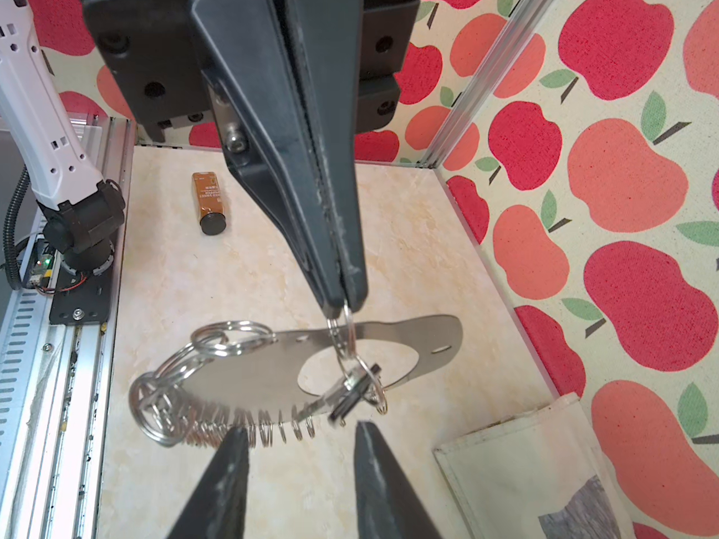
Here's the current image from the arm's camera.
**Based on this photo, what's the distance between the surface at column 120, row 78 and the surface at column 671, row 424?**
about 77.8 cm

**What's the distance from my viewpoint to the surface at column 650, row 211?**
about 63.4 cm

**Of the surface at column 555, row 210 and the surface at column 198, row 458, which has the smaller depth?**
the surface at column 198, row 458

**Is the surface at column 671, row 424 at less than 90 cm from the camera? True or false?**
true

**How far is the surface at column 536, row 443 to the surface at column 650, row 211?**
about 37.1 cm

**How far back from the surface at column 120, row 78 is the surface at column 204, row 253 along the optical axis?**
about 49.6 cm

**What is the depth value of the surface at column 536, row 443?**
about 54.2 cm

